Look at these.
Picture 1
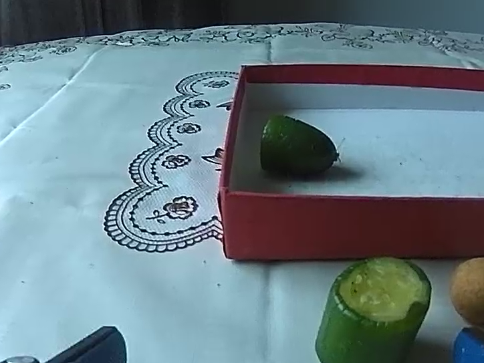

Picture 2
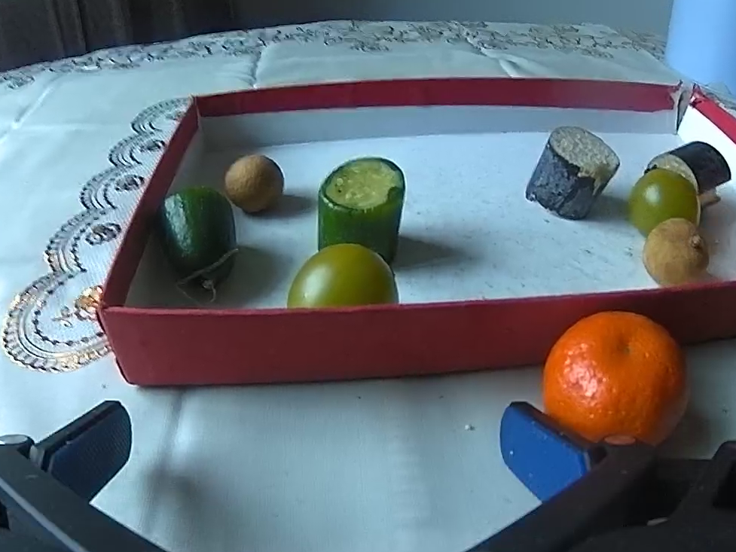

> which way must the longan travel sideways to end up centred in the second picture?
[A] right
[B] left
[A]
